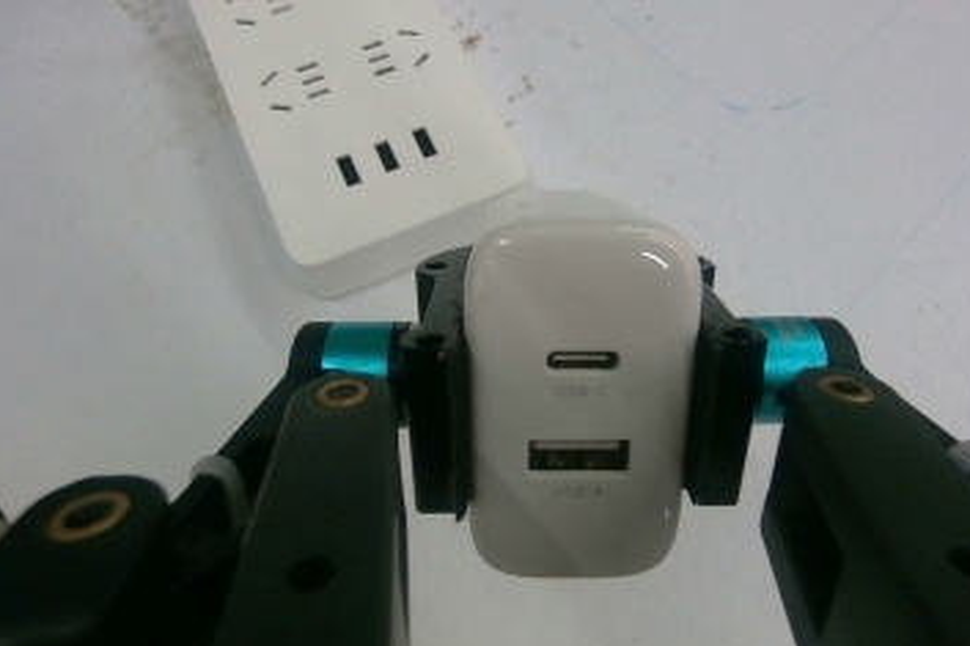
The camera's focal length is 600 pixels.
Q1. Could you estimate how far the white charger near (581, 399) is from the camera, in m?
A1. Seen from the camera, the white charger near (581, 399) lies at a depth of 0.090 m.

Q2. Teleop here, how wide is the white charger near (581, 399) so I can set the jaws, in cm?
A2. The white charger near (581, 399) is roughly 3.3 cm across.

